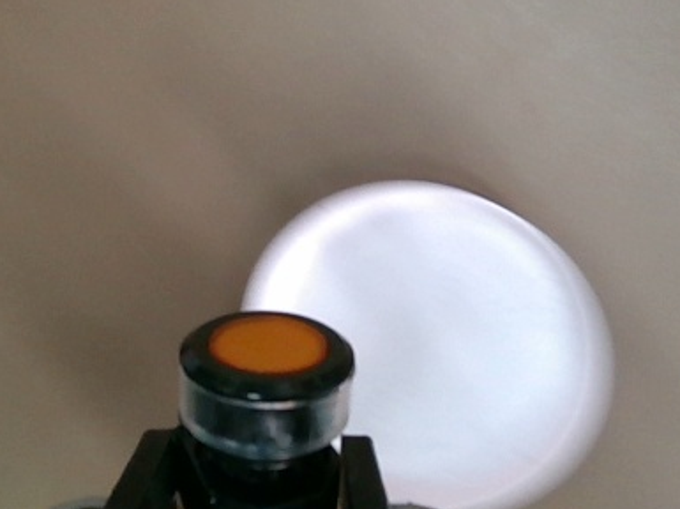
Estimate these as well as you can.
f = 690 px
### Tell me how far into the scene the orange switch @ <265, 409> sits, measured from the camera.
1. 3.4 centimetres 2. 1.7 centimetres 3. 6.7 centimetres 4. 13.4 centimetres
4

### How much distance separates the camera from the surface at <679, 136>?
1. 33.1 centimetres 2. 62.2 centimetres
1

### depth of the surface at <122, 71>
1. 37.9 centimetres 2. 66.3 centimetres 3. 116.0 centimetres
1

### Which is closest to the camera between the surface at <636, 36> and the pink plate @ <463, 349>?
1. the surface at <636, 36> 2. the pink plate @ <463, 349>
1

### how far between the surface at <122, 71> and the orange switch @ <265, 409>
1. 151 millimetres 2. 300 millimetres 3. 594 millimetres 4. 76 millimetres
2

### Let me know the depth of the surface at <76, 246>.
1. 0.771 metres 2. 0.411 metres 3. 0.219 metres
2

